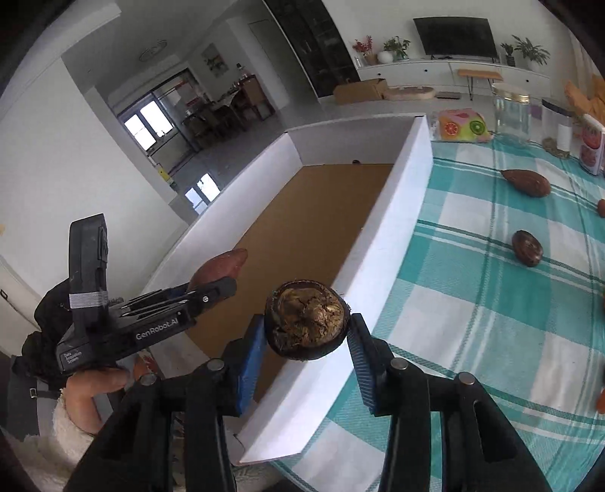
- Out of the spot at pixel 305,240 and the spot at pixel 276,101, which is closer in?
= spot at pixel 305,240
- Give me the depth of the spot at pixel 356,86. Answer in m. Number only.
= 2.06
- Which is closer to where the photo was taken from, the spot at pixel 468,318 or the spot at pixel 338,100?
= spot at pixel 468,318
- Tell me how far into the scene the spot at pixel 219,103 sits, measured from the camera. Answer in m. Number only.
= 3.19
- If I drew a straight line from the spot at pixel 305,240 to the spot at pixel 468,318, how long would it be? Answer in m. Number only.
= 0.24
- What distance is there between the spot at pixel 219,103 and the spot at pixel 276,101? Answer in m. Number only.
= 1.02
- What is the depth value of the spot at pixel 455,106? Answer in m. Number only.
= 1.44
